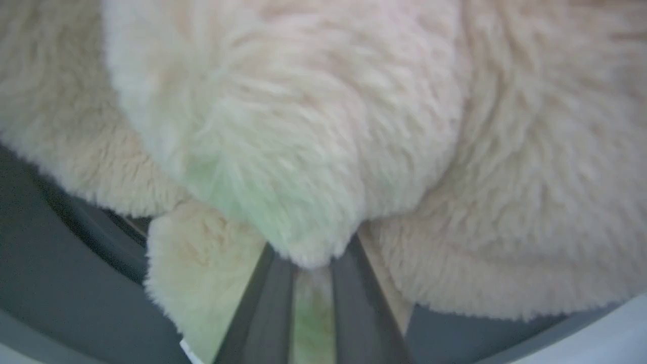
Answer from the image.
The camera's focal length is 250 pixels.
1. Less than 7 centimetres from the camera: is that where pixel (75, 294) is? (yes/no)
no
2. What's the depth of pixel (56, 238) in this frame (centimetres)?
It's 11.2 centimetres away.
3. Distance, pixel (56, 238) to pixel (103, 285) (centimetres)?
About 3.5 centimetres, straight-line.
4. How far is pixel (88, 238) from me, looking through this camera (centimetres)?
Pixel (88, 238) sits about 13.0 centimetres away.
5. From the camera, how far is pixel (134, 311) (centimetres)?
About 14.0 centimetres.
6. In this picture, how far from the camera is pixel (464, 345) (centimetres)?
The depth is 16.2 centimetres.
